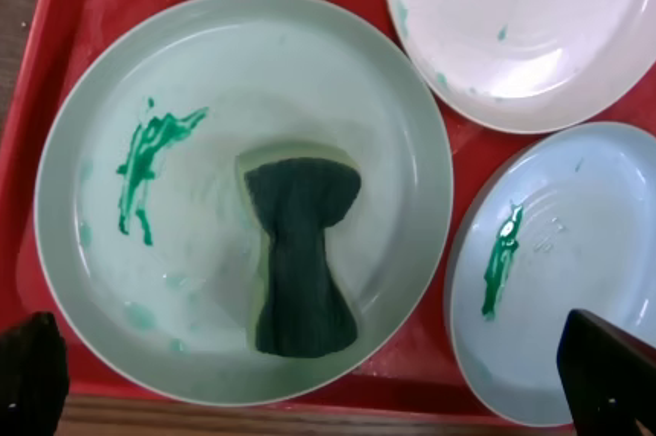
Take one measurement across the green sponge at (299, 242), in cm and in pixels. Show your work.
Real span ≈ 9.6 cm
Edges: (299, 144), (299, 357)
Span in the image = 357 - 144 = 213 px
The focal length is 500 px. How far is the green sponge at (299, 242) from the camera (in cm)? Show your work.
Distance = focal length × real span / span in the image = 500 × 9.6 / 213 = 22.5 cm
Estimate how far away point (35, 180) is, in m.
0.204
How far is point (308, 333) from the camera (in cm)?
21.3
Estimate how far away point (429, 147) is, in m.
0.247
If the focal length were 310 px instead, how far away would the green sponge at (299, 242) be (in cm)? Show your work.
Distance = focal length × real span / span in the image = 310 × 9.6 / 213 = 14.0 cm
